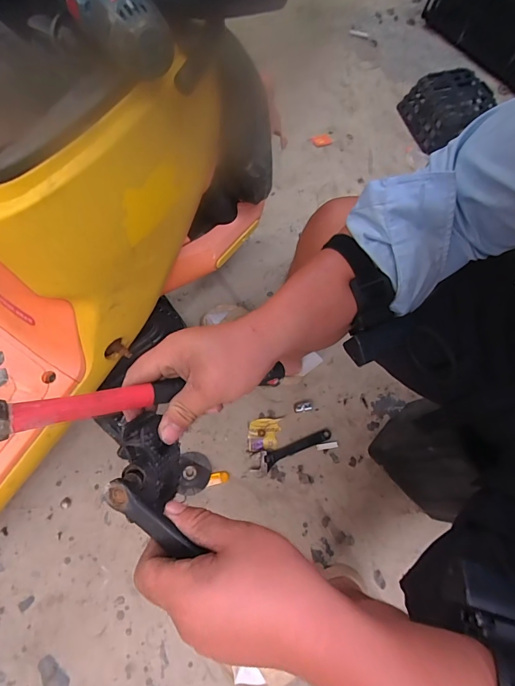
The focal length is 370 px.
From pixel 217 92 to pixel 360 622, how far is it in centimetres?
51.4

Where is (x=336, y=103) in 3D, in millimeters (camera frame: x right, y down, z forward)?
(330, -1005, 1558)

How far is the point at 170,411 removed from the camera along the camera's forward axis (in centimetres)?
30.7

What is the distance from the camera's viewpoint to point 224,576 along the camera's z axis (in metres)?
0.224

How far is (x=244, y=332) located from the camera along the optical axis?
31.1 centimetres

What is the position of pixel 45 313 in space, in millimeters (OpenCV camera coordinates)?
(-299, -41, 525)

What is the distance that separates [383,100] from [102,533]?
188.4 cm

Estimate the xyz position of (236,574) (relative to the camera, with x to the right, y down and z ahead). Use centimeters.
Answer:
(-1.3, 14.1, 22.6)

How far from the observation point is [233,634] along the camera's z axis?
0.221 meters

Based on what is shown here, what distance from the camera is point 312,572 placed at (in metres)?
0.238

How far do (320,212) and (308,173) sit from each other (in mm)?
966

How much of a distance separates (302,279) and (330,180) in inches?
44.20

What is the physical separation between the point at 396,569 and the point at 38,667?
694 mm

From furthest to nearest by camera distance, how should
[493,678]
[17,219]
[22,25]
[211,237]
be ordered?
1. [211,237]
2. [22,25]
3. [17,219]
4. [493,678]

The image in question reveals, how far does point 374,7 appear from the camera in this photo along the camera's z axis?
2.088 meters

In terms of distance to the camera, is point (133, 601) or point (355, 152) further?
point (355, 152)

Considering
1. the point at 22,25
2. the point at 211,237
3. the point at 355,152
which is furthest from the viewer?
the point at 355,152

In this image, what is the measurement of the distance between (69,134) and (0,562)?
32.14 inches

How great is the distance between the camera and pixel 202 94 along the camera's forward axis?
40.4 centimetres

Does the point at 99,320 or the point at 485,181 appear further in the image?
the point at 99,320

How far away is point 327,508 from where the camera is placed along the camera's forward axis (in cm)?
80.0

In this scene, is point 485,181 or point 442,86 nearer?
point 485,181

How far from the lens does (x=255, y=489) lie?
805 mm
